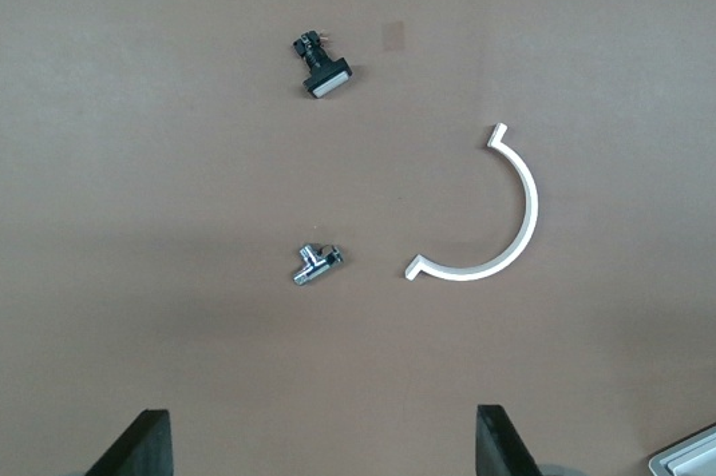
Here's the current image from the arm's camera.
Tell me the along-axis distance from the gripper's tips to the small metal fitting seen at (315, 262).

411 millimetres

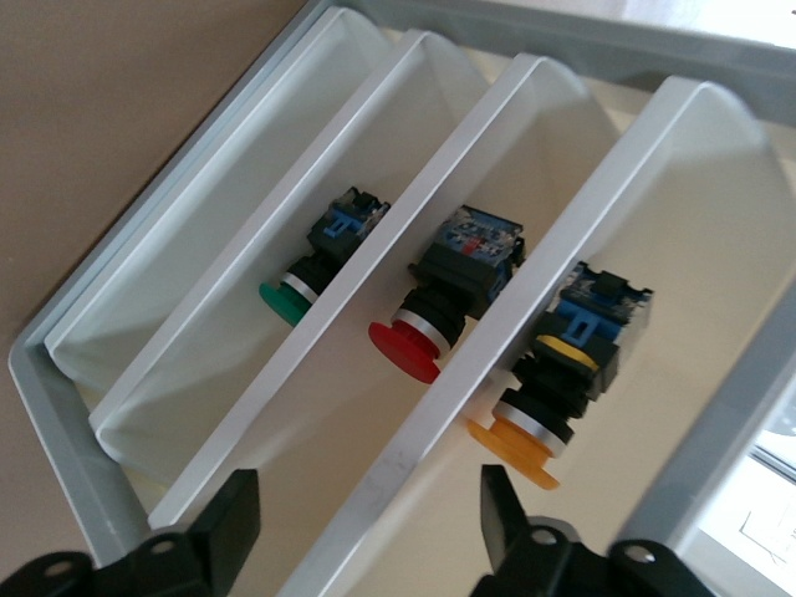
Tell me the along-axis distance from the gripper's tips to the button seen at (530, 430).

8 millimetres

